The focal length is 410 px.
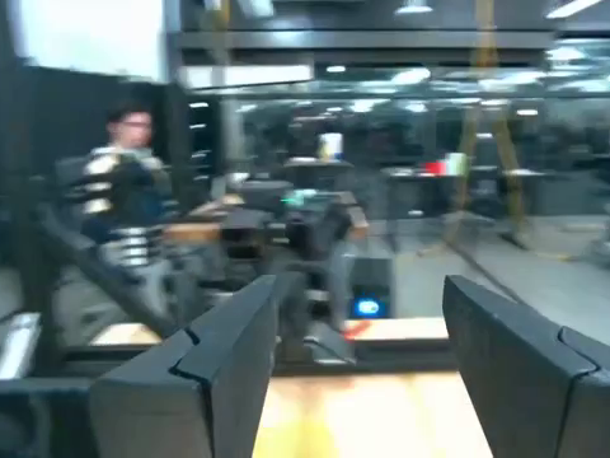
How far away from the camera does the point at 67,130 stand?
3.120 meters

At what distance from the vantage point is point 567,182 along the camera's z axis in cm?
433.5

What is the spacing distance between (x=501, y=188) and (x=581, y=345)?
4.688m

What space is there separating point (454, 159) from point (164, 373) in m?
4.251

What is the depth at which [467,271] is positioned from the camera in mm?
3380

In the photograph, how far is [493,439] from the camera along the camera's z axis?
0.081m

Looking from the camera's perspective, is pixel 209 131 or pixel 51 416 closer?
pixel 51 416

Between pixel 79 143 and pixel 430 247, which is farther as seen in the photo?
pixel 430 247

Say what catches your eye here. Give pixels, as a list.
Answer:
- person (118, 191)

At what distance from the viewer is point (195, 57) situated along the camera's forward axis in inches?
174.92

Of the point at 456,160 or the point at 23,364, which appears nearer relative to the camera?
the point at 23,364

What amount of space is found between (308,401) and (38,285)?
40.3cm

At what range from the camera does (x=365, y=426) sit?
498 mm

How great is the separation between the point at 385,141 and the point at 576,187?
2.145 metres

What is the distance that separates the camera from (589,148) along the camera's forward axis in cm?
425.4

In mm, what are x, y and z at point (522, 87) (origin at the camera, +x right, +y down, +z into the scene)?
(2336, -1518, 4269)

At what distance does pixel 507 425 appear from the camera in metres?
0.076

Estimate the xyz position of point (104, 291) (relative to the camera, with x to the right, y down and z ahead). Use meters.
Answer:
(-0.277, 0.088, 0.594)
